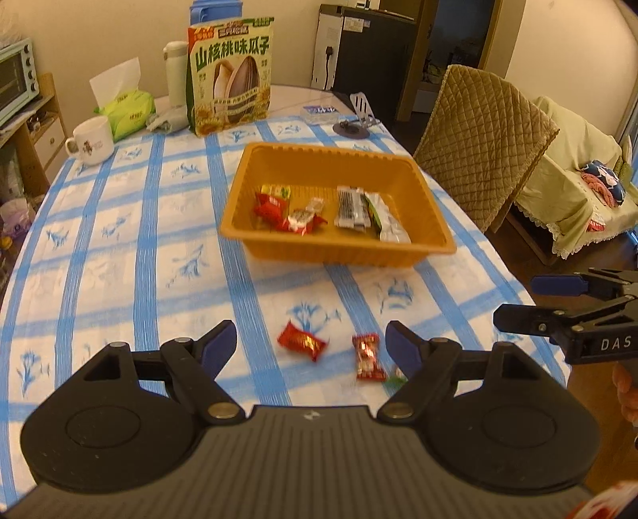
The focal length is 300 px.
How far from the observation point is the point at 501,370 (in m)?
0.069

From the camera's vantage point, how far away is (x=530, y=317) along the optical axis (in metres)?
0.153

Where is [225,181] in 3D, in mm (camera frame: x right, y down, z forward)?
(-143, -118, 472)

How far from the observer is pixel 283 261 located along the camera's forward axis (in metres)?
0.370

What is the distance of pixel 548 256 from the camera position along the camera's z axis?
148.8cm

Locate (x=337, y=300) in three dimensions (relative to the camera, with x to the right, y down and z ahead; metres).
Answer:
(0.031, 0.055, 0.342)

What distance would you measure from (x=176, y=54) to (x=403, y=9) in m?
2.502

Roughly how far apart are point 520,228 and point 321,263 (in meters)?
1.949

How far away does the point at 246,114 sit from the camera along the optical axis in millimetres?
614

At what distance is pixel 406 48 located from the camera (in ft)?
2.947

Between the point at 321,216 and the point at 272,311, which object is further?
the point at 321,216

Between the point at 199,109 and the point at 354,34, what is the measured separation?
678 millimetres

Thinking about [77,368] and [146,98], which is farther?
[146,98]

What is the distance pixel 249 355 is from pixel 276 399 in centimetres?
5.4

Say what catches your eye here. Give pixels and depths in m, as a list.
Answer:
- glossy red twist-wrapped candy (302,340): 0.283 m
- white ceramic mug (91,140): 0.441 m
- silvery foil pouch (389,224): 0.404 m
- orange rectangular plastic tray (435,218): 0.368 m
- quilted tan cover (487,148): 0.765 m
- tabletop (120,248): 0.356 m

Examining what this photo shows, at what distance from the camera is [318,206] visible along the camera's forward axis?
42.9 centimetres

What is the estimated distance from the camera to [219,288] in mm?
334

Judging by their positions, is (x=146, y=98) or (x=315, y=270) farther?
(x=146, y=98)
